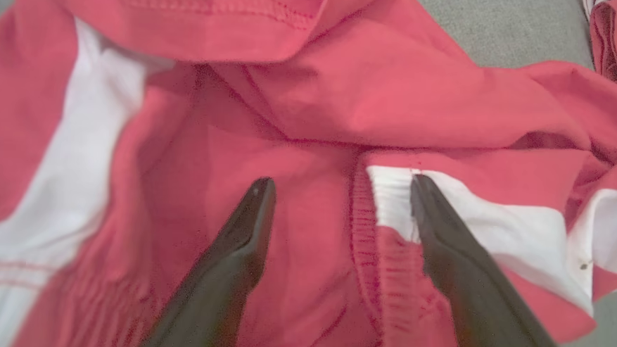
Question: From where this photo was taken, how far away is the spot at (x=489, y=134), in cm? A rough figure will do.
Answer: 12 cm

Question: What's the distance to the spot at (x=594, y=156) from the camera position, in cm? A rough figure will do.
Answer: 15 cm

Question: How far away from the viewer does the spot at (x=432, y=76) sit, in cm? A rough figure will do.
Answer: 12 cm

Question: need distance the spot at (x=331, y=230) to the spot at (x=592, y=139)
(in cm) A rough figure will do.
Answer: 14 cm

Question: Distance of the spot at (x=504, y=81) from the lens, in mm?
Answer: 132 mm

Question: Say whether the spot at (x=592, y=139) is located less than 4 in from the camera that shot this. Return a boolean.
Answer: false

